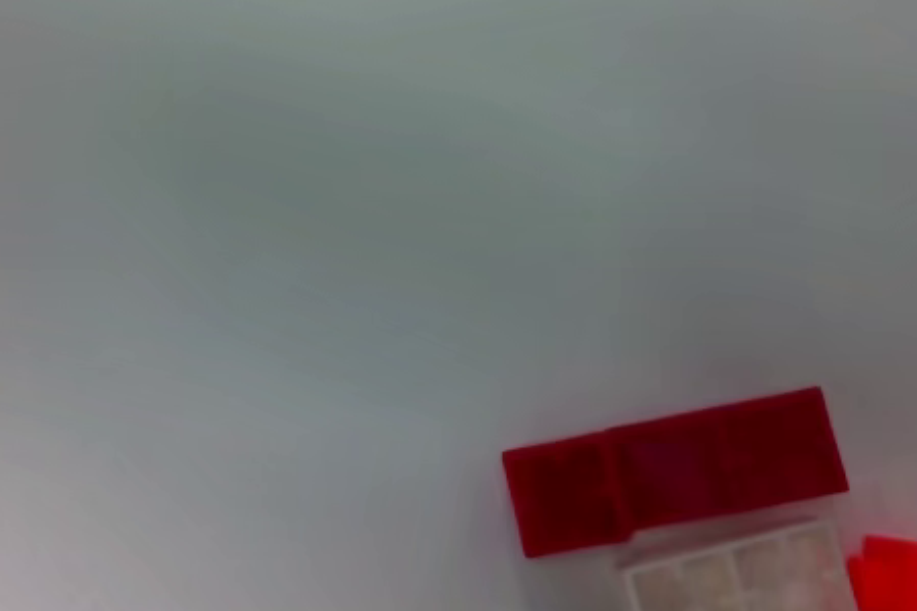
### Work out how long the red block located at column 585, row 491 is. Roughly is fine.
49 millimetres.

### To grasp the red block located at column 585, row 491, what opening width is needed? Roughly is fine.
15 millimetres.

